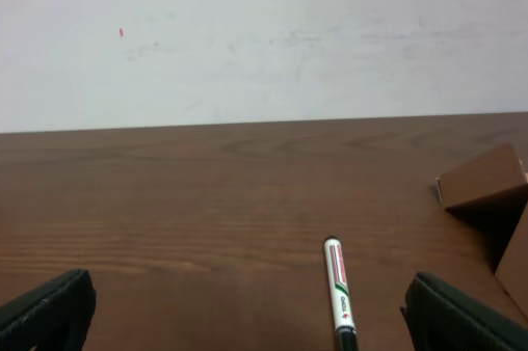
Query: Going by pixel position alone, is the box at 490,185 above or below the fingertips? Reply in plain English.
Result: In the image, the box at 490,185 is above the fingertips.
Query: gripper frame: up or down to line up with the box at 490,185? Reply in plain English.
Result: In gripper coordinates, pointing straight at the box at 490,185 requires the gripper to move down.
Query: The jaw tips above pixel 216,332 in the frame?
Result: Yes.
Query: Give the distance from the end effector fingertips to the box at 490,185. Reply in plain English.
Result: Right now, the box at 490,185 is 29.9cm from the gripper tips.
